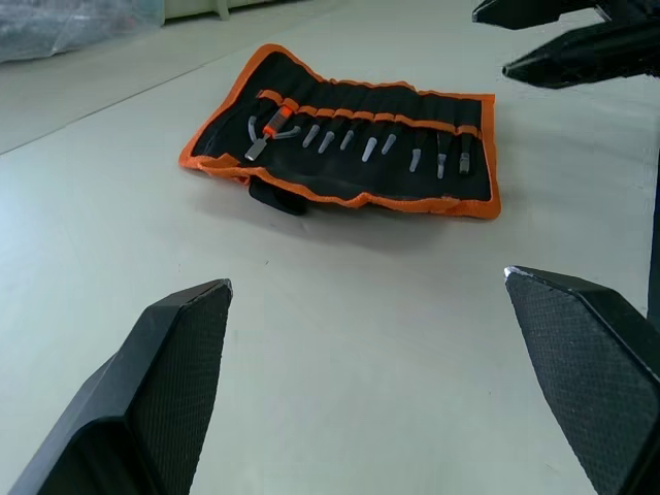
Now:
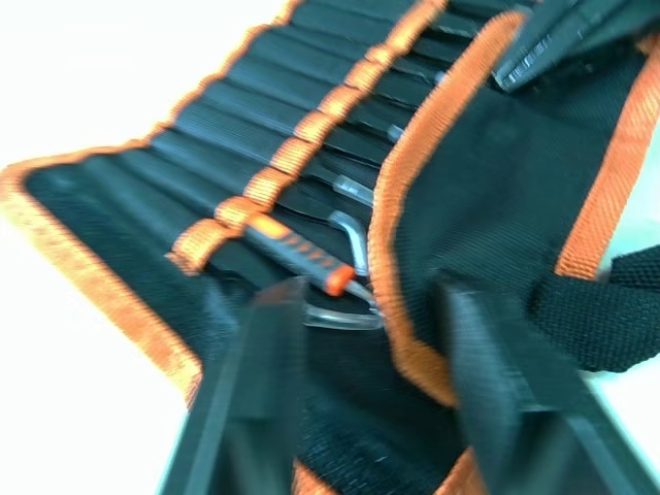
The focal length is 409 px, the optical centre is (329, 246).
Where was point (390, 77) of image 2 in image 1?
[324, 155]
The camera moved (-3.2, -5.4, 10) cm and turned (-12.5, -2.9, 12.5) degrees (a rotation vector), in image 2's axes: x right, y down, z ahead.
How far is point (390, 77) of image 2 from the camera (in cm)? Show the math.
Same point in image 1: (324, 155)
Lens distortion: small
Corrected for the turn = (324, 155) rotated by (12.5, 2.9, -12.5) degrees = (314, 57)
Disparity in x = 314 - 390 = -76 px
Pixels from centre = 314 - 329 = -15 px
Depth = (focal length * move right - pixels from centre * move ahead) / disparity = (409 * (-3.2) - (-15) * 10) / (-76) = (-1308.8 - (-150)) / (-76) = -1158.8 / (-76) = 15.2 cm
